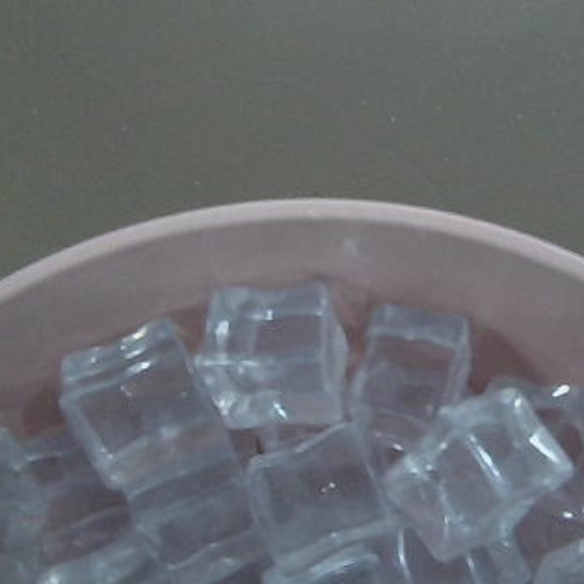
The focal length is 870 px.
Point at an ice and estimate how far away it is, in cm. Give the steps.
Location: (337, 508)
Opposite edges: (256, 519), (369, 475)
Apparent size = √((369 - 256)² + (519 - 475)²) = 121 px
Actual size ≈ 2.3 cm
Depth = focal length × actual size / apparent size = 870 × 2.3 / 121 = 16.5 cm
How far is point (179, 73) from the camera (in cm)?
26.0
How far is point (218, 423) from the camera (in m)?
0.164
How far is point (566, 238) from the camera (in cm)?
24.1
